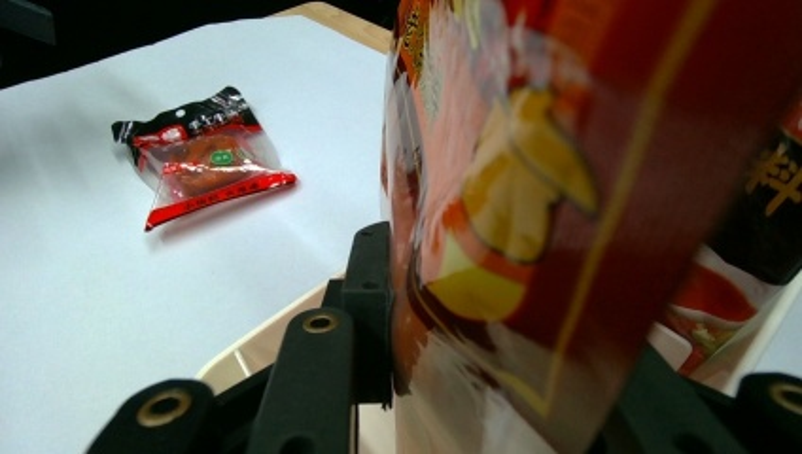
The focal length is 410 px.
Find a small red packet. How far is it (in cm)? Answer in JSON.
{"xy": [201, 150], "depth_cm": 32.8}
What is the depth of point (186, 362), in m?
0.23
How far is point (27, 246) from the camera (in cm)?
29.7
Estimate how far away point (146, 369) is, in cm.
22.8
